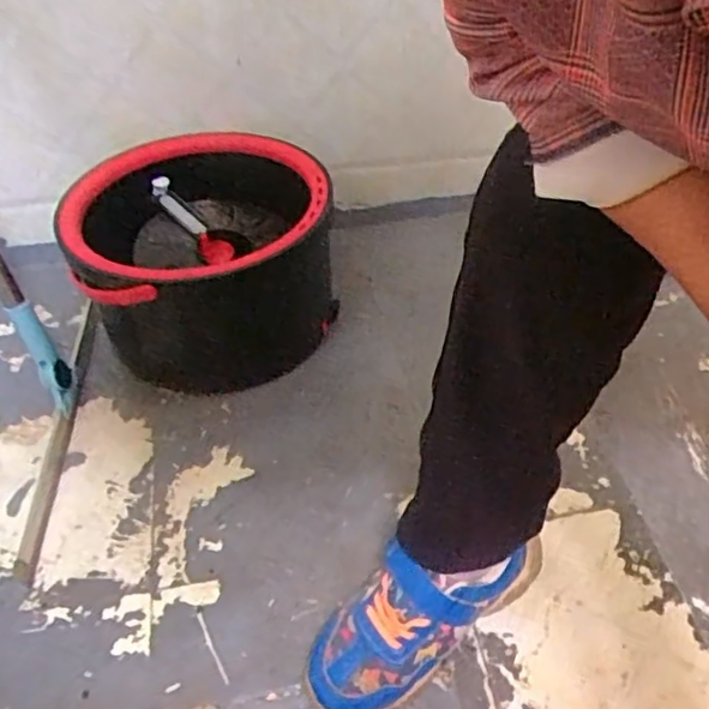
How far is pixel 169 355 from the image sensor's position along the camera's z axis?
896 mm

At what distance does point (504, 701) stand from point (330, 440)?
32.5 centimetres

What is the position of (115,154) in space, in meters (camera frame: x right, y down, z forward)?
(-0.299, -0.251, 0.925)

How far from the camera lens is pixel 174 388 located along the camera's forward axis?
0.883 meters

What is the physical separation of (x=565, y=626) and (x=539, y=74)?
501 millimetres

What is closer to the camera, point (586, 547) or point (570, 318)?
point (570, 318)

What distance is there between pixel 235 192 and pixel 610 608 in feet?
2.172

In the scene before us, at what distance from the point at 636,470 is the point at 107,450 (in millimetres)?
671

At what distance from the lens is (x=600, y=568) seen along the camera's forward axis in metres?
0.678

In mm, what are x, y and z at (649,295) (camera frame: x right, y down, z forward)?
(195, -39, 470)

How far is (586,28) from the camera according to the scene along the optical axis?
0.237 metres

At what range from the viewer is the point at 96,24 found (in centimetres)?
85.5

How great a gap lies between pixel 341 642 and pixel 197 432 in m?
0.322

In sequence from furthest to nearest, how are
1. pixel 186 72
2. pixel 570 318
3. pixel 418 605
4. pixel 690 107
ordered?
pixel 186 72
pixel 418 605
pixel 570 318
pixel 690 107

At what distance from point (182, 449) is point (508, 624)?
39.8 centimetres

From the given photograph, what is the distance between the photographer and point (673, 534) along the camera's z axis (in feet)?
2.902

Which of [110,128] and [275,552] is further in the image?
[110,128]

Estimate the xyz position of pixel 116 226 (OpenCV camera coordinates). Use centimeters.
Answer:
(-27.3, -14.7, 84.5)

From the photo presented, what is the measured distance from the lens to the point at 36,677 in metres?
0.633

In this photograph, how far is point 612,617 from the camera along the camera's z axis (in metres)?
0.642

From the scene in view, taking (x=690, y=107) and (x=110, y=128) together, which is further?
(x=110, y=128)

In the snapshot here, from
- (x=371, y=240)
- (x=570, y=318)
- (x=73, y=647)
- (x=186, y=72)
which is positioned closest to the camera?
(x=570, y=318)

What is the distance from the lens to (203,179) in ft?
3.091
